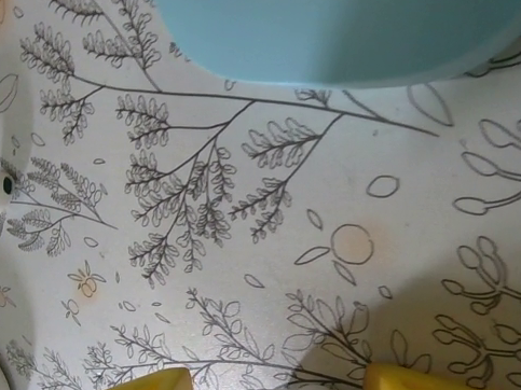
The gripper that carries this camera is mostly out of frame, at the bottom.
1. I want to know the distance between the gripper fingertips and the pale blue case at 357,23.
about 74 mm
